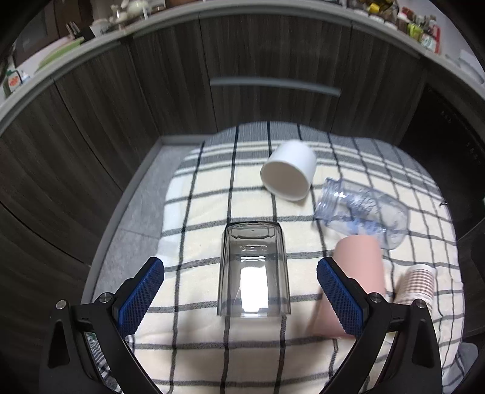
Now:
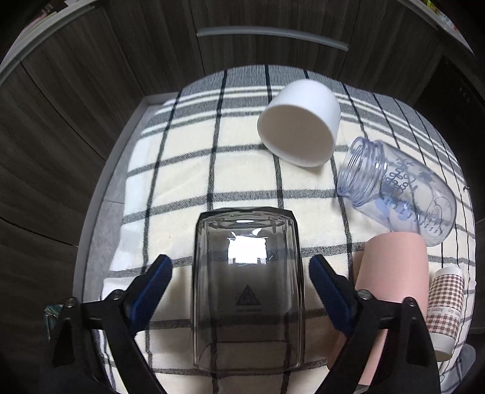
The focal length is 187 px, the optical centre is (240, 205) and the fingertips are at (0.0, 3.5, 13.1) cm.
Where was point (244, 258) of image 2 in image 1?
[251, 258]
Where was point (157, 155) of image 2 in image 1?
[189, 191]
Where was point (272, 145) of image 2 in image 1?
[270, 186]
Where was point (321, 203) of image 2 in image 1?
[304, 224]
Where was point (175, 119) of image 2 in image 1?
[202, 165]
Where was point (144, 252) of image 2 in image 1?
[180, 255]
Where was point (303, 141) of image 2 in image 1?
[290, 183]
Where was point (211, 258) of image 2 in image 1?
[231, 258]
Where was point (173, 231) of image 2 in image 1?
[202, 242]
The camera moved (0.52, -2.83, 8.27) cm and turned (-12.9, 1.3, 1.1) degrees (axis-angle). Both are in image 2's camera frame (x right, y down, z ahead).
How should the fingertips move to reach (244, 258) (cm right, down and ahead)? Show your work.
In image 1: (251, 258)
Lens distortion: small
Without the rotation = (251, 258) rotated by (12.9, -1.3, -1.1) degrees = (247, 214)
Disparity in y = 214 - 258 = -44 px
Pixels from centre = 214 - 205 = 9 px
Depth = (focal length * move down - pixels from centre * move ahead) / disparity = (187 * (-2.83) - 9 * 8.27) / (-44) = (-529.21 - 74.43) / (-44) = -603.64 / (-44) = 13.7 cm
Right of the camera = (x - centre x) * depth / focal length = (244 - 240) * 13.7 / 187 = 0.3 cm
Down from the camera = (y - centre y) * depth / focal length = (258 - 205) * 13.7 / 187 = 3.9 cm
From the fingertips = (right, down, depth) - fingertips = (0.3, 3.9, 13.7) - (0.0, 3.5, 13.1) = (0.3, 0.4, 0.6) cm
If I closed now, would that point be between the fingertips? yes
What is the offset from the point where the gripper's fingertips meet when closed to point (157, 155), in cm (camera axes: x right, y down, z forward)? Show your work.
In image 1: (189, 191)
Lens distortion: too large to triangulate
Depth: about 18.7 cm
Right of the camera: about -9.3 cm
Down from the camera: about -5.5 cm
From the fingertips = (right, down, depth) - fingertips = (-9.3, -5.5, 18.7) - (0.0, 3.5, 13.1) = (-9.3, -9.0, 5.6) cm
If I closed now, would that point be between the fingertips? no
